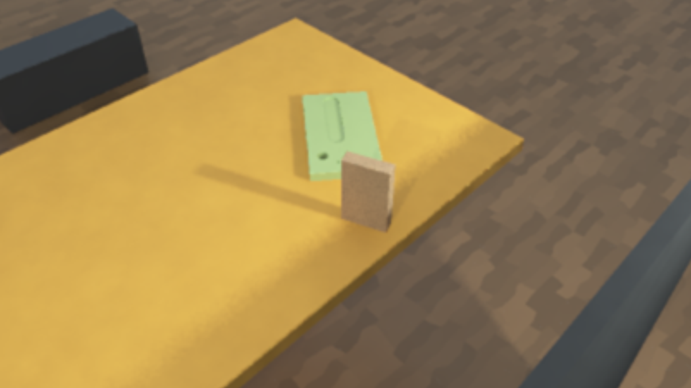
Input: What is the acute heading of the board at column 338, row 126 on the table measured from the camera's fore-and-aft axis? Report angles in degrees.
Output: 6°.
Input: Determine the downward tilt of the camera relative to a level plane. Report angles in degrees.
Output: 45°.
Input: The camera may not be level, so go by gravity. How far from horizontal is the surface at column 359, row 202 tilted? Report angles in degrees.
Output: 90°.
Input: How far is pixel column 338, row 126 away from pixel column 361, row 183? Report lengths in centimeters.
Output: 23 cm.
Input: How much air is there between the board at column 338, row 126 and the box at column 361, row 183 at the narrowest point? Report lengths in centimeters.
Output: 7 cm.
